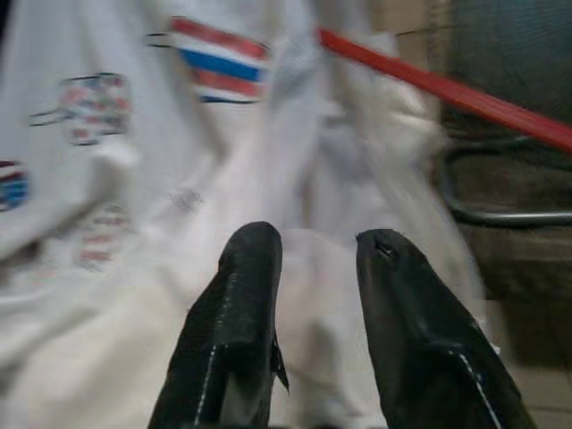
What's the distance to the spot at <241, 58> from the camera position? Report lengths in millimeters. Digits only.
165
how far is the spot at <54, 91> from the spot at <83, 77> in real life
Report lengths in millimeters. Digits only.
25
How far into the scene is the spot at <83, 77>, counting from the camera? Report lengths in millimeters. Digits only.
199
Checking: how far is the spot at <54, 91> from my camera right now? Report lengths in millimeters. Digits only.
208
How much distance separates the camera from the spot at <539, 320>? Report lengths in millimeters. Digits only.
851
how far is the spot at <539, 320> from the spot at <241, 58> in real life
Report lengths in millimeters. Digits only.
979
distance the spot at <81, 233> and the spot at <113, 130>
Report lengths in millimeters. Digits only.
65
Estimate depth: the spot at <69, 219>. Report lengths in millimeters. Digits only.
215
